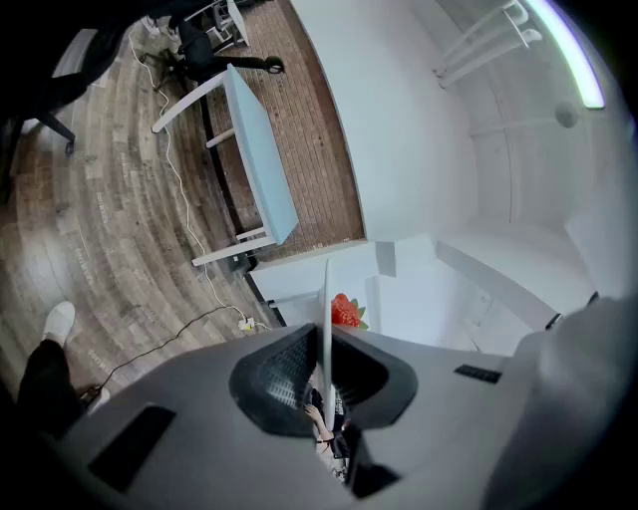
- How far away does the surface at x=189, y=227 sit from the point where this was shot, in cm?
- Roughly 96.3 centimetres.
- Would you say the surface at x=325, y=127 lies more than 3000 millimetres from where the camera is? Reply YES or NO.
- NO
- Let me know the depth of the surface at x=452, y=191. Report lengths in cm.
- Around 132.3 centimetres.
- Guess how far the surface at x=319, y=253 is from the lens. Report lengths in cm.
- About 158.9 centimetres from the camera.
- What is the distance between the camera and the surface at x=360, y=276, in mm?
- It's 1632 millimetres away.
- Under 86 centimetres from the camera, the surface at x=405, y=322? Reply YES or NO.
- NO
